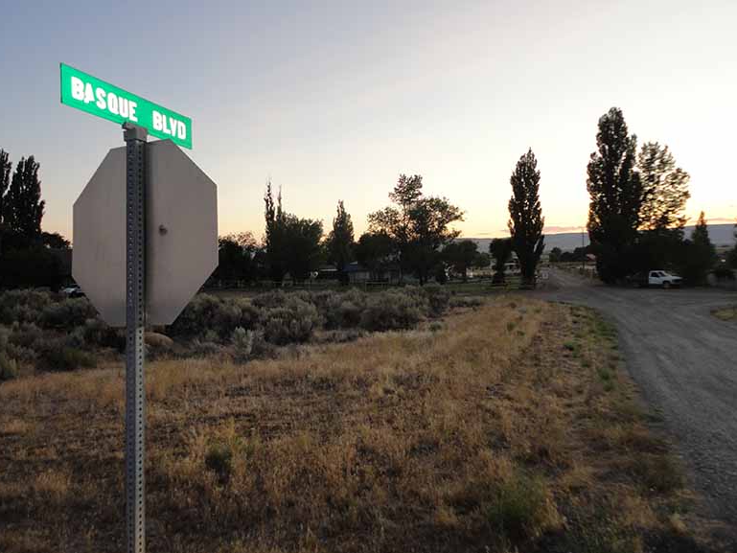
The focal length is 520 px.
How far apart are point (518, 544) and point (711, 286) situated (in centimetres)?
5563

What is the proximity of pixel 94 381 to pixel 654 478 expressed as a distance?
9562 millimetres

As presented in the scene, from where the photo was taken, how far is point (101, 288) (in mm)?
2741

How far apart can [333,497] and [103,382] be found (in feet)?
23.2

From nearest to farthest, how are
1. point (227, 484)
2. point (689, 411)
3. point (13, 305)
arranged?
1. point (227, 484)
2. point (689, 411)
3. point (13, 305)

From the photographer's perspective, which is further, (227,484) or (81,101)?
(227,484)

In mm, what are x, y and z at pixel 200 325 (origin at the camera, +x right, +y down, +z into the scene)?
(-6415, 1873, 19656)

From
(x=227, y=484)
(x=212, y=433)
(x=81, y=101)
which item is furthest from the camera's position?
(x=212, y=433)

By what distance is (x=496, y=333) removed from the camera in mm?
17005

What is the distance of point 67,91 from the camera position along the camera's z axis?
246 cm

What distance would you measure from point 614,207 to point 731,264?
17459mm

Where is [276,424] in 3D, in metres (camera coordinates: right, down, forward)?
(-1.29, 2.07, 7.23)

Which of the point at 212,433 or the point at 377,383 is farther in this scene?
the point at 377,383

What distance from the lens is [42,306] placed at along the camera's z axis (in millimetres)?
23148

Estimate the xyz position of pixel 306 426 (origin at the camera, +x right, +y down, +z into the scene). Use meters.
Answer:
(-0.86, 2.05, 7.05)

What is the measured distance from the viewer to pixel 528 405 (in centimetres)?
818

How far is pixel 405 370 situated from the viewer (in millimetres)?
10753

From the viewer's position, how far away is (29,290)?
2607 cm

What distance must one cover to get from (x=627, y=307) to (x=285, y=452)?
29.8 metres

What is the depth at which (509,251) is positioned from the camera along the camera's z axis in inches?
2465

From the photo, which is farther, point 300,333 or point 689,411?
point 300,333

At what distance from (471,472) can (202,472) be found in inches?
107

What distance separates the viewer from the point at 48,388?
9518mm
